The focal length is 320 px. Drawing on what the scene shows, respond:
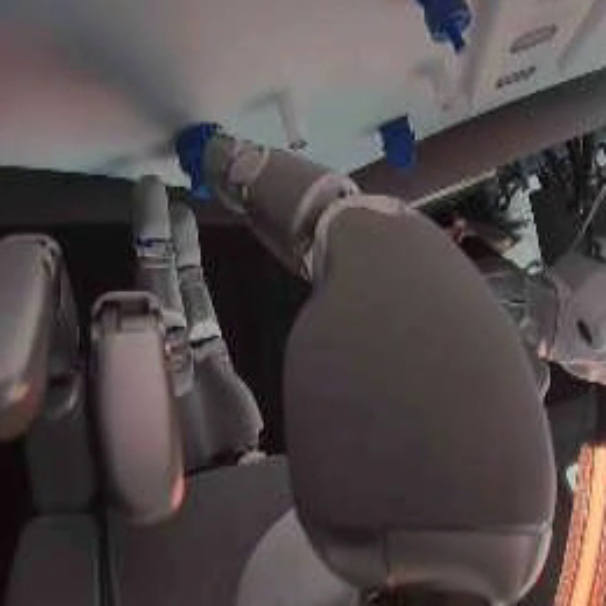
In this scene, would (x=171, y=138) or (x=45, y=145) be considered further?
(x=171, y=138)

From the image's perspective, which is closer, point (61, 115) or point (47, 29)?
point (47, 29)

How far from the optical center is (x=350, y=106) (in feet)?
0.491

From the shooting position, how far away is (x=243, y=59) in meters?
0.091

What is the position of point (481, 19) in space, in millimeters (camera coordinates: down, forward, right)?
(-88, 95, 74)

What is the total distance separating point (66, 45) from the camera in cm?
5.4

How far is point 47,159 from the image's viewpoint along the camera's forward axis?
3.53 inches

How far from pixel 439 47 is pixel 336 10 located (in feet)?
0.203

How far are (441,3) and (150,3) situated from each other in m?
0.086

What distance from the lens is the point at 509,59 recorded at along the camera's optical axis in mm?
120

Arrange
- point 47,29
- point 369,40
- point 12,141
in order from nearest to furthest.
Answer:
point 47,29 → point 12,141 → point 369,40

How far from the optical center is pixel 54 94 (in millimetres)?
65

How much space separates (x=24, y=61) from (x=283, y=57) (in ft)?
0.271

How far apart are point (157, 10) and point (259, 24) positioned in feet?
0.105

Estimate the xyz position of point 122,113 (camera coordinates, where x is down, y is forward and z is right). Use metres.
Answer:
(-0.053, 0.090, -0.062)

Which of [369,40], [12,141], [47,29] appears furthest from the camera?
[369,40]

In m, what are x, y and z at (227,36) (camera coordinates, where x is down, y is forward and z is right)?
(-0.064, 0.079, -0.021)

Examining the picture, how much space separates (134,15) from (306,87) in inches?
3.09

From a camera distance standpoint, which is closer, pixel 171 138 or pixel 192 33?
pixel 192 33

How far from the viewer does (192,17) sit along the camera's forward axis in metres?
0.067

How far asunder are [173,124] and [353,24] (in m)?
0.075

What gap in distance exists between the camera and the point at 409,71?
0.130m

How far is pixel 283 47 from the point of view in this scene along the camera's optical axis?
9.3 cm
